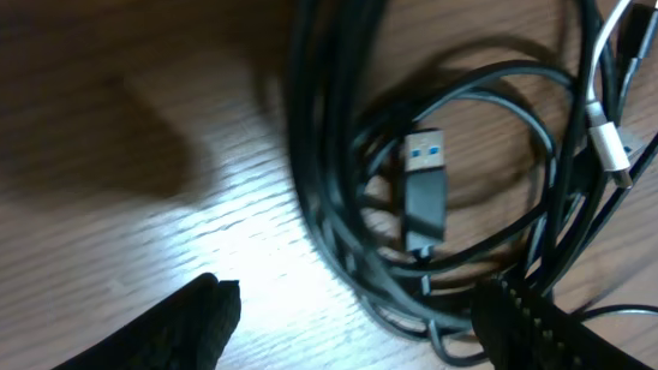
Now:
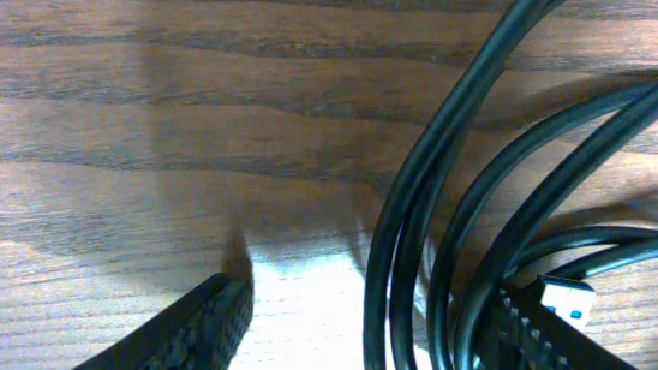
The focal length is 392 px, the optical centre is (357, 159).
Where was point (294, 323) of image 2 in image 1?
out of view
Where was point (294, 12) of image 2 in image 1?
out of view
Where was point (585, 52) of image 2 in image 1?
out of view
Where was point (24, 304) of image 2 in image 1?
out of view
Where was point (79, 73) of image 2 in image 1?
out of view
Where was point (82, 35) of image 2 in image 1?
out of view
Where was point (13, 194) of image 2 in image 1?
out of view
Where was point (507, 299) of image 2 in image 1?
on the gripper
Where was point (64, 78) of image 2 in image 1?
out of view
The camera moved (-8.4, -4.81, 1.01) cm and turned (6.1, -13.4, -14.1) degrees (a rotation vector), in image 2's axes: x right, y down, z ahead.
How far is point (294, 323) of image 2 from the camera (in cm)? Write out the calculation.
Same point in image 1: out of view, so can't triangulate
Depth by eye ≈ 10.0 cm
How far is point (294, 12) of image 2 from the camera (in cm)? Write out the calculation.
Same point in image 1: out of view, so can't triangulate
Depth by eye ≈ 7.8 cm
